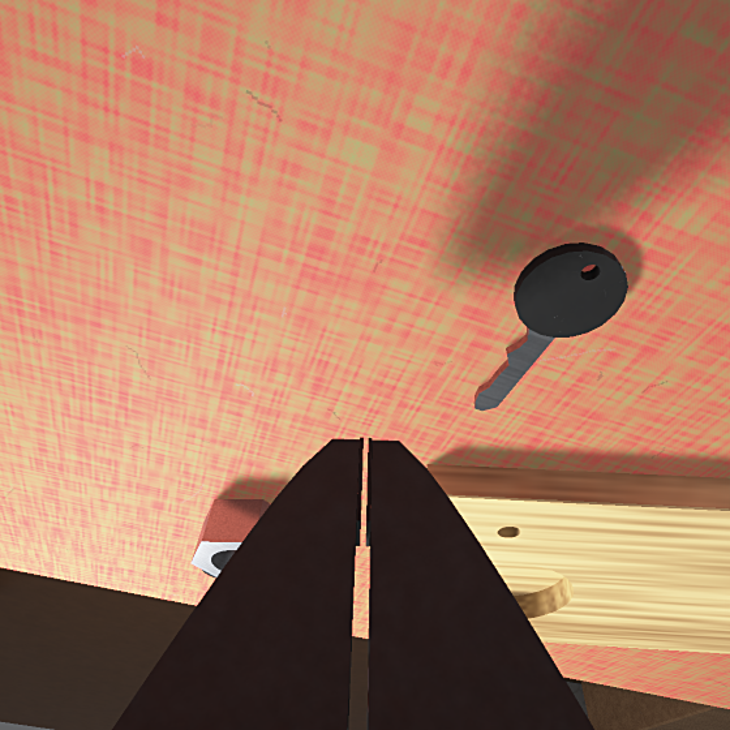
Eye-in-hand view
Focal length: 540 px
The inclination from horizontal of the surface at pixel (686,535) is 0 deg.
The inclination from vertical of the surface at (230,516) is 0 deg.
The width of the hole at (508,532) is 0.7 centimeters.
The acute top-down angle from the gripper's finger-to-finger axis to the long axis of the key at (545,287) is 80 deg.
